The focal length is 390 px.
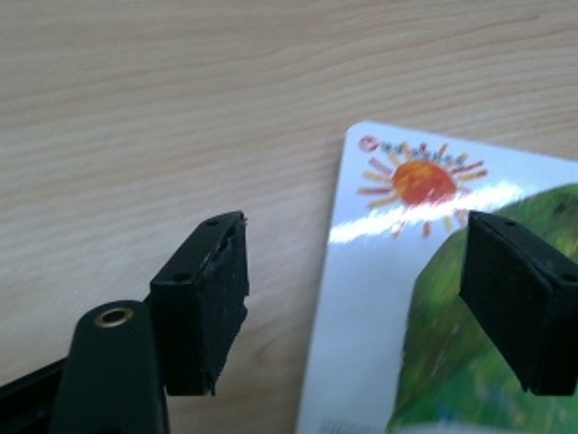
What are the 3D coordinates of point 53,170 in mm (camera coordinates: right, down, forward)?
(-83, -16, 145)

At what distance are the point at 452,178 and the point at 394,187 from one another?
2.5cm

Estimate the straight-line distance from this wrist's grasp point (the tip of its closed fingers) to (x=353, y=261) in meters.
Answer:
0.021

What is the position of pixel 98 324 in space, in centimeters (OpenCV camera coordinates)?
(-3.1, 1.8, 6.6)

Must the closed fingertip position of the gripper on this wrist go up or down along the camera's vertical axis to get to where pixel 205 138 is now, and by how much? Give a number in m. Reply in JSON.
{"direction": "up", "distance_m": 0.038}

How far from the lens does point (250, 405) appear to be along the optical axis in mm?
110

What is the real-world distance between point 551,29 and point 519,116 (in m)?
0.083

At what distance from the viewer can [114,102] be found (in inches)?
6.41

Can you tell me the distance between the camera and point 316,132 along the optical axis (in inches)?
6.31

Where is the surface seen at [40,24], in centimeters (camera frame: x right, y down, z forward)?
(-11.1, -8.7, 18.4)

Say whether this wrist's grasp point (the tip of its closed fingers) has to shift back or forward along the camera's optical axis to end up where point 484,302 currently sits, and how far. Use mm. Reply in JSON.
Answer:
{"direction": "back", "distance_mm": 26}

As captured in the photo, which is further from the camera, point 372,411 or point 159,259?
point 159,259

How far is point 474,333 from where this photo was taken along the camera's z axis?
4.01 inches

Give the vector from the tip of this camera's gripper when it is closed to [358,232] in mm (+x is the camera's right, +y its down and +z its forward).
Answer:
(7, -2, 25)

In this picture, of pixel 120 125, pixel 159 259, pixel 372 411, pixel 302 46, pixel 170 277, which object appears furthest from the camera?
pixel 302 46

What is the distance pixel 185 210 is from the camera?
0.139m

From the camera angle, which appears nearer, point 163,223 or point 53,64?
point 163,223

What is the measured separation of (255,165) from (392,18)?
0.399 feet

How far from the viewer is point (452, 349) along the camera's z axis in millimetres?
112

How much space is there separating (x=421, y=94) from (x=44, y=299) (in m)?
0.165

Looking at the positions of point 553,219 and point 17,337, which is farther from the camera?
point 553,219

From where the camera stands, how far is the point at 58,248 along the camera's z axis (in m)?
0.130

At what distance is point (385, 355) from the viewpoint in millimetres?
117

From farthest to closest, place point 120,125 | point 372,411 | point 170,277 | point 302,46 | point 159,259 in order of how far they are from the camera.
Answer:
point 302,46 → point 120,125 → point 159,259 → point 372,411 → point 170,277

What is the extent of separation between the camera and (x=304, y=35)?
0.192m

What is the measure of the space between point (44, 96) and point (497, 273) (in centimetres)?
17.4

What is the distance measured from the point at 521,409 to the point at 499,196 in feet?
0.261
